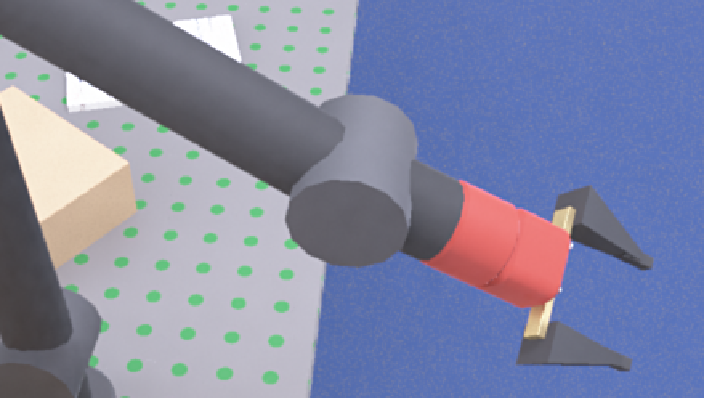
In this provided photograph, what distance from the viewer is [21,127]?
4.007ft

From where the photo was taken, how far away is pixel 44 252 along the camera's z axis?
850mm

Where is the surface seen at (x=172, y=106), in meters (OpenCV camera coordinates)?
(-0.114, -0.059, 0.675)

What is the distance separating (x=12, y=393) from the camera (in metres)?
0.915

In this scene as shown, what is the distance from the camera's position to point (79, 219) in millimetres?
1158

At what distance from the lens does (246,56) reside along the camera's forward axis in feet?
4.781

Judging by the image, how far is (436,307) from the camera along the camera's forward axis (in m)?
2.104

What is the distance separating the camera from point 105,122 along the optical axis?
1.352 meters

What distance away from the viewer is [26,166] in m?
1.173

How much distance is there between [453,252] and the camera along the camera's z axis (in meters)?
0.735

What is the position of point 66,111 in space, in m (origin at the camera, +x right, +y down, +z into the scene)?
(-0.372, -0.114, 1.367)
